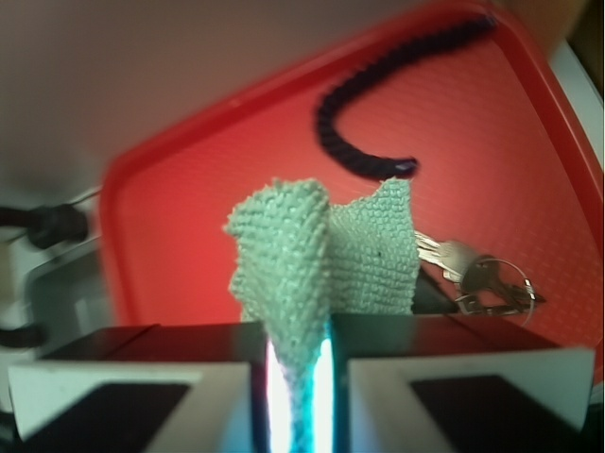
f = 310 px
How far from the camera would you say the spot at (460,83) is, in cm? 22.7
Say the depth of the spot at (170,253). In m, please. 0.283
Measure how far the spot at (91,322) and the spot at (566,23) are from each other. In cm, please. 47.3
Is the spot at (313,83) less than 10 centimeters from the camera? No.
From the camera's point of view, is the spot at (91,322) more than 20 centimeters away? Yes.
